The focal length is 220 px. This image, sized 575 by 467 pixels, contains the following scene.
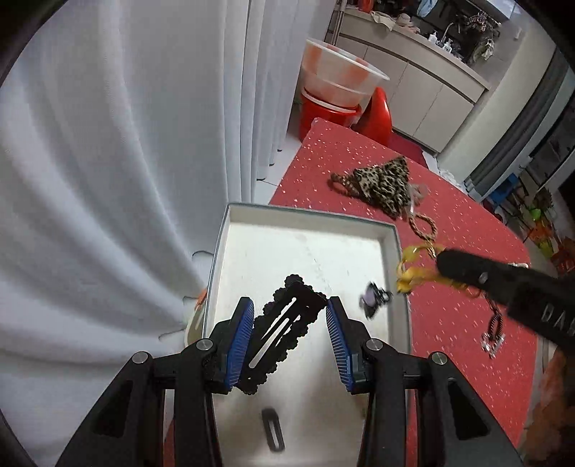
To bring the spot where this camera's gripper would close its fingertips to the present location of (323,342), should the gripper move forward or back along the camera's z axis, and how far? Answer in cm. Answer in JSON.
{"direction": "forward", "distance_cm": 8.5}

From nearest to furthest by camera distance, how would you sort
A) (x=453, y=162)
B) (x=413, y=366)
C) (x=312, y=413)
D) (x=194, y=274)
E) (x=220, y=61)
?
(x=413, y=366) → (x=312, y=413) → (x=220, y=61) → (x=194, y=274) → (x=453, y=162)

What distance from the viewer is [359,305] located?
241mm

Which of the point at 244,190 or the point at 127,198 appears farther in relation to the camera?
the point at 244,190

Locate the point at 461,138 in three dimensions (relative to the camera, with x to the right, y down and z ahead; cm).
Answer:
(126.5, -79.0, 112.2)

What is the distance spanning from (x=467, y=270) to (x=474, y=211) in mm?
458

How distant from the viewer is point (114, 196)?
0.813 feet

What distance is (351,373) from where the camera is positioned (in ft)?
0.23

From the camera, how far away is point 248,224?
0.27 m

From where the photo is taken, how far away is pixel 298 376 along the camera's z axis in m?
0.20

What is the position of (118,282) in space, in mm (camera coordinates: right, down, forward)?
(-294, 63, 296)

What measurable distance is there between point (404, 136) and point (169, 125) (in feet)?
5.96

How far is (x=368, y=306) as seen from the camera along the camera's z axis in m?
0.24

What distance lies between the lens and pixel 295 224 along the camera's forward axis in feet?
0.88

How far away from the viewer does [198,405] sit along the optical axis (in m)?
0.05

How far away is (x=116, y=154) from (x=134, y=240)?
0.20m

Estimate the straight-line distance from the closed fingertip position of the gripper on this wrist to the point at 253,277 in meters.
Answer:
0.11

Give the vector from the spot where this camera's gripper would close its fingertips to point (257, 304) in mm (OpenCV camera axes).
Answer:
(-34, 27, 94)

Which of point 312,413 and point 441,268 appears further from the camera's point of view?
point 312,413

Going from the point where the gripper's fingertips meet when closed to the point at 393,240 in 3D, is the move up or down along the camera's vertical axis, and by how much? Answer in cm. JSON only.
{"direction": "up", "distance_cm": 4.2}

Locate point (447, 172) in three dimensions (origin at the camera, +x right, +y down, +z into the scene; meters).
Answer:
(1.276, -0.590, 1.397)

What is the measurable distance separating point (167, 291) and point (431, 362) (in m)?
0.65

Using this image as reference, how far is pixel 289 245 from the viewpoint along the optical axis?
0.857 feet

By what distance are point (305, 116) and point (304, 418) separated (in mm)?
1244

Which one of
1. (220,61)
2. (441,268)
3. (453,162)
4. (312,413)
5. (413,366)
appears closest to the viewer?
(413,366)

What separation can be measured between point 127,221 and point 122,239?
0.05 metres

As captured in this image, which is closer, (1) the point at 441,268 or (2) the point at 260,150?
(1) the point at 441,268
